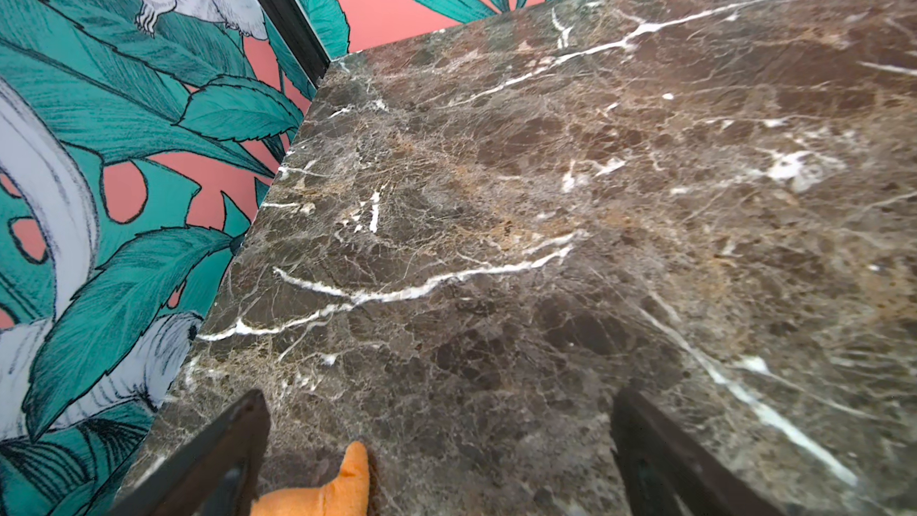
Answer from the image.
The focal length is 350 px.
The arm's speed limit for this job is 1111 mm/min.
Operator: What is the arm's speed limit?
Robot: 1111 mm/min
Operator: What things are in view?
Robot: Stone-look surface, patterned wall, orange object, gripper fingers
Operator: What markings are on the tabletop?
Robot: It has irregular white veins running across it.
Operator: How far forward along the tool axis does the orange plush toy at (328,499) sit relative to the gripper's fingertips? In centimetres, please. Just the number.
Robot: 2.5
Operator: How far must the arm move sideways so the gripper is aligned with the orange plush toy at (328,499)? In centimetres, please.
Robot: left: 4.9
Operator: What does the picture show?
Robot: A brown marble-look surface with white veins beside a pink and teal leaf-patterned wall, with dark gripper fingers and part of an orange object at the bottom.
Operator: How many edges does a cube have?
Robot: A cube has 12 edges.
